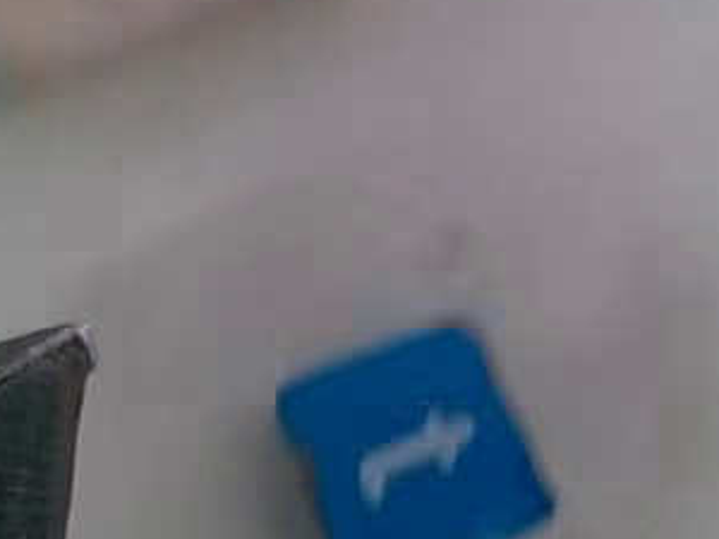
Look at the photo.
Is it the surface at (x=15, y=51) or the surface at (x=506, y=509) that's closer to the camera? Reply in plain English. The surface at (x=506, y=509), by the look of it.
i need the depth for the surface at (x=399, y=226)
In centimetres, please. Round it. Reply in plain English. I'd say 14 cm.
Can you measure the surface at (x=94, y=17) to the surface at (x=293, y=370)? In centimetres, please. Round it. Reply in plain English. roughly 6 cm
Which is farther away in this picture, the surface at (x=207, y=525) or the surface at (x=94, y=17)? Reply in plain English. I'd go with the surface at (x=94, y=17).
